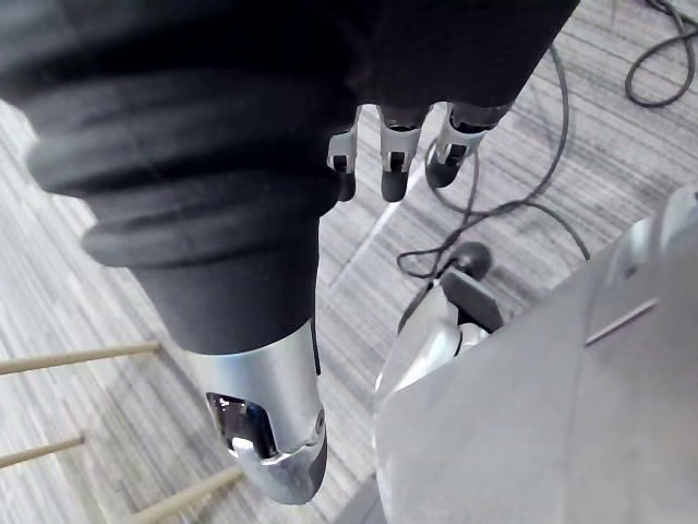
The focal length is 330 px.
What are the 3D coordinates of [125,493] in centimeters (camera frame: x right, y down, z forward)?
(-53.4, 54.6, 80.7)

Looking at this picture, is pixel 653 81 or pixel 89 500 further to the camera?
pixel 89 500

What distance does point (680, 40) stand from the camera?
43.2cm

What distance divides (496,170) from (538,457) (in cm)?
51.1

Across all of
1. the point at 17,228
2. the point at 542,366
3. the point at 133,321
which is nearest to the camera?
the point at 542,366

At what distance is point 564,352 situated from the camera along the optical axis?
112mm

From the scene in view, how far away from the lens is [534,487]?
0.089 metres

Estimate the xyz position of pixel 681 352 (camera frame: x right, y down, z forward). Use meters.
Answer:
(0.090, 0.021, 0.086)

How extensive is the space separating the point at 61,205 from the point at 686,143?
1.424m

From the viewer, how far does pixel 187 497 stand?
58.4cm

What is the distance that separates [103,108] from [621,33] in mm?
687

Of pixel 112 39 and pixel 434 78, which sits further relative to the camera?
pixel 434 78

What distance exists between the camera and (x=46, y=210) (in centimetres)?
102.7

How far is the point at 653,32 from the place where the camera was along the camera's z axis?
17.52 inches

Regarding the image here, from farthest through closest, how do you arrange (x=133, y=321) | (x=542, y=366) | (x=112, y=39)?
(x=133, y=321)
(x=542, y=366)
(x=112, y=39)

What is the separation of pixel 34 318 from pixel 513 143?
4.539ft

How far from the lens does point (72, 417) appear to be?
2.999ft

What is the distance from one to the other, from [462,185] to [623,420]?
0.502m

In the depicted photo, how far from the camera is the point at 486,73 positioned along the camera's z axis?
0.252 ft

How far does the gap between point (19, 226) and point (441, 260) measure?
1.388 meters

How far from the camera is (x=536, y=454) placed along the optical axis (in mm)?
95

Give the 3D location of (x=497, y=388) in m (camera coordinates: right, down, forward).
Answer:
(0.058, 0.042, 0.121)
